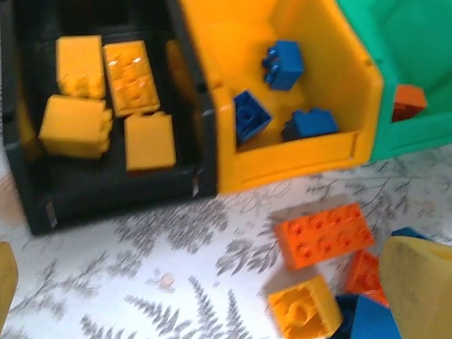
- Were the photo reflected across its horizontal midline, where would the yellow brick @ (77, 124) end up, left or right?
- left
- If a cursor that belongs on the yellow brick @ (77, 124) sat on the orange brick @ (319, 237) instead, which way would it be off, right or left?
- right
